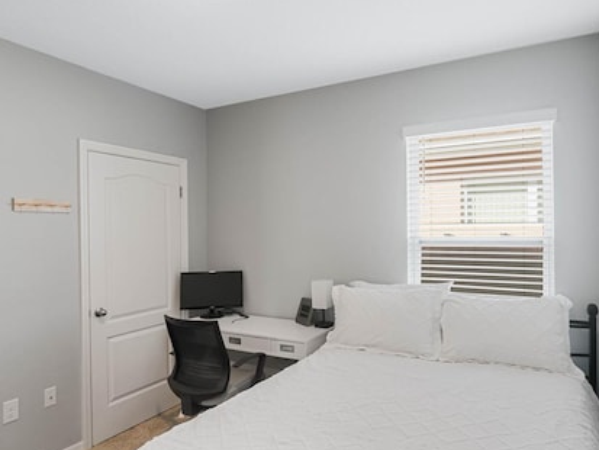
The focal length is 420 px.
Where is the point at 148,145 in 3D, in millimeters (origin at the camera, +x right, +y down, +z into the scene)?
(-1216, -643, 3501)

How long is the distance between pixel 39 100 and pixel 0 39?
0.37 metres

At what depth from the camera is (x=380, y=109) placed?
124 inches

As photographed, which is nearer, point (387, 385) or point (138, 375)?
point (387, 385)

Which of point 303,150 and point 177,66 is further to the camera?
point 303,150

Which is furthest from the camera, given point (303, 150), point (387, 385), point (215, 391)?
point (303, 150)

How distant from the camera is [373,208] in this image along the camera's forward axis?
3169 mm

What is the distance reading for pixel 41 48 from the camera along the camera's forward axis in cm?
273

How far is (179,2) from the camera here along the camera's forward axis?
214cm

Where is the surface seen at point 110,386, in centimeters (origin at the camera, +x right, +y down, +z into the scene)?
(-137, 118, 317)

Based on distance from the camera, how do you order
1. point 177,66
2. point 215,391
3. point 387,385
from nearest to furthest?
1. point 387,385
2. point 215,391
3. point 177,66

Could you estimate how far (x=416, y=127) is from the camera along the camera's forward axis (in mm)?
2961

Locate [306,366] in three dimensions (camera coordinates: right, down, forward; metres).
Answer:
(0.05, 0.80, 2.39)

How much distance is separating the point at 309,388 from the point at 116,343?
183 cm

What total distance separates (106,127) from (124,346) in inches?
64.6

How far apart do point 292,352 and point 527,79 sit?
2385 millimetres

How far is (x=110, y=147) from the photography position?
10.5 ft

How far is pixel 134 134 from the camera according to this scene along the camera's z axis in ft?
11.1

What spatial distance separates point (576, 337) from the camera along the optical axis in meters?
2.47

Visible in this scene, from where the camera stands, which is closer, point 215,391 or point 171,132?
point 215,391

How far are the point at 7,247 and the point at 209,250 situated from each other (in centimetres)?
170

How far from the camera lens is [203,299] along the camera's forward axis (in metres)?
3.66

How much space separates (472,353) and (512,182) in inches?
45.5
